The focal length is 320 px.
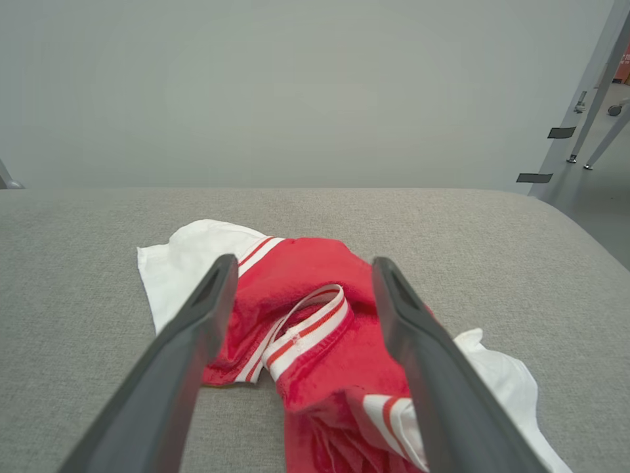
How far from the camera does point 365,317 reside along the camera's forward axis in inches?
8.42

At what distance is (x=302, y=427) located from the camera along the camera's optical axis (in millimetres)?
189

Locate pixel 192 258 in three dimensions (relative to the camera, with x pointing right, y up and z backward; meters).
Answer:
(-0.116, -0.021, -0.298)

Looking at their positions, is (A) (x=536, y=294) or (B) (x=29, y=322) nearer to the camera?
(B) (x=29, y=322)

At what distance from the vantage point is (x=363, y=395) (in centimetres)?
13.9

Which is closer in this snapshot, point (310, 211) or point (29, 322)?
point (29, 322)

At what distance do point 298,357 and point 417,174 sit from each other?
56.7cm

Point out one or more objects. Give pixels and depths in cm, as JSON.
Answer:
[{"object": "striped collar", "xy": [310, 327], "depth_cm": 19.1}]

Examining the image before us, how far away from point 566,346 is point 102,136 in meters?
0.79

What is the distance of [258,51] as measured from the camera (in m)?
0.53

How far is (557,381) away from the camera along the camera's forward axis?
239 mm

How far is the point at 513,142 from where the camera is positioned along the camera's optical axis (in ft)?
2.05

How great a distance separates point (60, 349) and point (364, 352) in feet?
0.76

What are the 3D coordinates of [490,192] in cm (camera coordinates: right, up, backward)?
(25.8, 6.4, -48.9)

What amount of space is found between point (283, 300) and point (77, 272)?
22.5 cm

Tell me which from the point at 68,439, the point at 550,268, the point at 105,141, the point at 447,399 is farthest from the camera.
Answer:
the point at 105,141

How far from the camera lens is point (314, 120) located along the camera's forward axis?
0.60 m

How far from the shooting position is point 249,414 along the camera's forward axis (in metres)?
0.21
